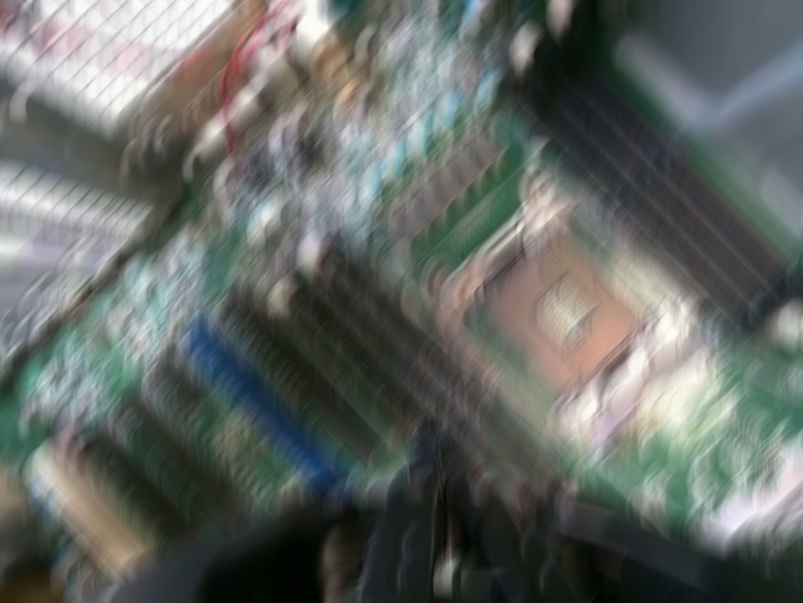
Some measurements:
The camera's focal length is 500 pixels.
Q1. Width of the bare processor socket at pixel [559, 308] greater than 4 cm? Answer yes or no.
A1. yes

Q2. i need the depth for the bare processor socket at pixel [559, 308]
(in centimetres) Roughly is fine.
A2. approximately 20 cm

